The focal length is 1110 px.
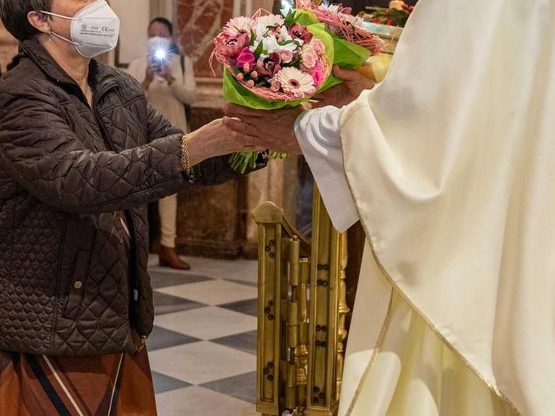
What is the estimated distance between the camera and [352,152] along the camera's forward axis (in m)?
2.08

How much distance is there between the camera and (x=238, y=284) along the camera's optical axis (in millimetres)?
6897

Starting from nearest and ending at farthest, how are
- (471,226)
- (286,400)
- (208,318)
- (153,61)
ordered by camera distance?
(471,226), (286,400), (208,318), (153,61)

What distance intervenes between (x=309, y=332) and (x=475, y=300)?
35.6 inches

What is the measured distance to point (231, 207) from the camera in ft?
25.1

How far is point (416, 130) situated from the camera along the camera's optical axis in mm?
2021

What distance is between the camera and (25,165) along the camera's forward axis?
2.23m

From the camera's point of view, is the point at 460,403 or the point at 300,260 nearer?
the point at 460,403

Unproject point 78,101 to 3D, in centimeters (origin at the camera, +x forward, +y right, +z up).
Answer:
(240, -43, 23)

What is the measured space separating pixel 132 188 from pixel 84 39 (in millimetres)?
397

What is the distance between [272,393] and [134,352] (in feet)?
1.60

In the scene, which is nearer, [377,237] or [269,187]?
[377,237]

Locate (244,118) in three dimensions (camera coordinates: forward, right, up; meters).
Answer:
(2.23, -0.07, 0.18)

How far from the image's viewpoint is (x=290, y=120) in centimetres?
225

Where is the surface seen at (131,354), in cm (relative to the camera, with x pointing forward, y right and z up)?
(254, -33, -33)

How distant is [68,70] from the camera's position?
2.41m

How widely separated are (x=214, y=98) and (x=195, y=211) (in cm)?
80

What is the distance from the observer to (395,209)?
203 cm

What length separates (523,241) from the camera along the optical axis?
1.93m

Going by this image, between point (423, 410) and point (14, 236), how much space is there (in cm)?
91

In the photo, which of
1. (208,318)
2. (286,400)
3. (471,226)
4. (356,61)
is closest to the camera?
(471,226)

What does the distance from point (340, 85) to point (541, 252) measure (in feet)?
2.46

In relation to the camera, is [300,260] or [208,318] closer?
[300,260]
